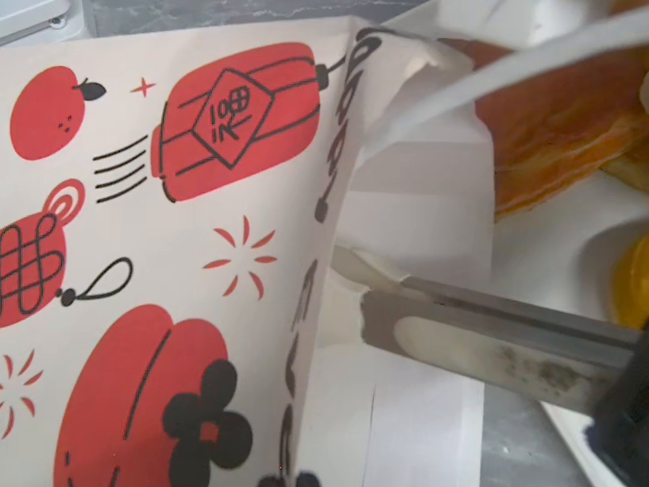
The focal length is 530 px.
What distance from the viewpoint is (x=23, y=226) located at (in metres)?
0.171

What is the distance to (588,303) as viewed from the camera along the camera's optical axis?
27.0cm

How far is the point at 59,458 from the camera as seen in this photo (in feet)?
0.435

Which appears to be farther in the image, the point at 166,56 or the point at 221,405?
the point at 166,56

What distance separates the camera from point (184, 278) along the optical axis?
0.140m

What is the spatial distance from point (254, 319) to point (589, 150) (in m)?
0.201

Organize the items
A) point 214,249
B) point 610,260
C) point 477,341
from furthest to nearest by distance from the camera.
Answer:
point 610,260 > point 477,341 > point 214,249

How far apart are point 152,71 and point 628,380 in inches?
6.30

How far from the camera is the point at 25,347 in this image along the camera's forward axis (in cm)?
15.2

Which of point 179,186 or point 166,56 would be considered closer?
point 179,186

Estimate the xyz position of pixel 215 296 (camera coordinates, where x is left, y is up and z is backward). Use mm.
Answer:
(28, -12, -134)

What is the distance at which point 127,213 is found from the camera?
0.157 m

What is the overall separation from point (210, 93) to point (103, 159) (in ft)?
0.136

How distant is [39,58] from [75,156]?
2.10 inches

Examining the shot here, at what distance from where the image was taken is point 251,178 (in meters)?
0.144

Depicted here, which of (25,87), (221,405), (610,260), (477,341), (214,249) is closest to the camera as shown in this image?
(221,405)

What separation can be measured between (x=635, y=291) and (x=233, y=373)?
0.636ft

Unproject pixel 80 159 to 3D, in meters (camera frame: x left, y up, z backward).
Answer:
(0.082, 0.027, -0.173)

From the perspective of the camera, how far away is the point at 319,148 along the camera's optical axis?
0.138 meters

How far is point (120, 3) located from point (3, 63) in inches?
9.80

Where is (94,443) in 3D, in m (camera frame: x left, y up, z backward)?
(0.057, -0.045, -0.131)

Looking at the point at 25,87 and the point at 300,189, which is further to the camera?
the point at 25,87

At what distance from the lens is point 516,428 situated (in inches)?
10.00
